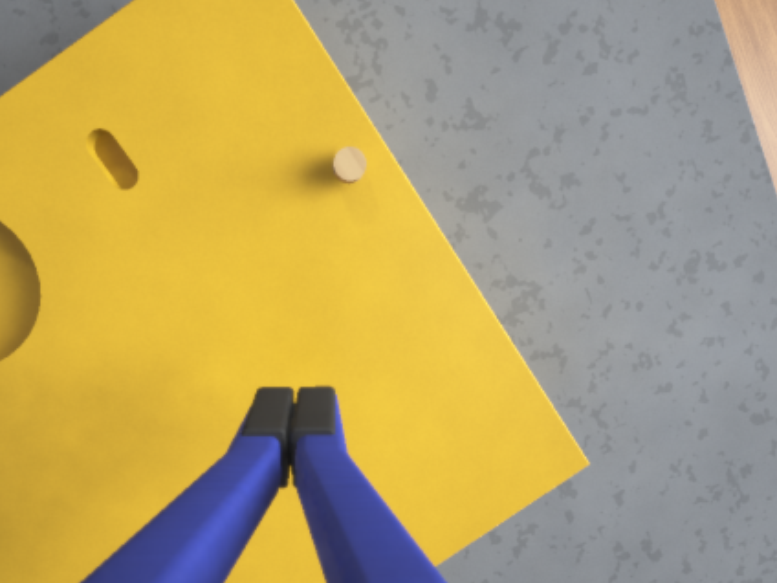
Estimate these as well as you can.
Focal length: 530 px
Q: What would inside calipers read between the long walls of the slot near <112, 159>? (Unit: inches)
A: 0.3 in.
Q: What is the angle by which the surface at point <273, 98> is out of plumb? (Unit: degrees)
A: 90°.
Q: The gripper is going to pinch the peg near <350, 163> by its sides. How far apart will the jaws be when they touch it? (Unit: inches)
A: 0.3 in.
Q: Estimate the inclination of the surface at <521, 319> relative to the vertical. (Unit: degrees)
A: 90°.
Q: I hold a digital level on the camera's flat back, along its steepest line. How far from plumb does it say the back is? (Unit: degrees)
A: 81°.
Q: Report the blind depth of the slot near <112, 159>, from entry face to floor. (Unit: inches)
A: 0.2 in.
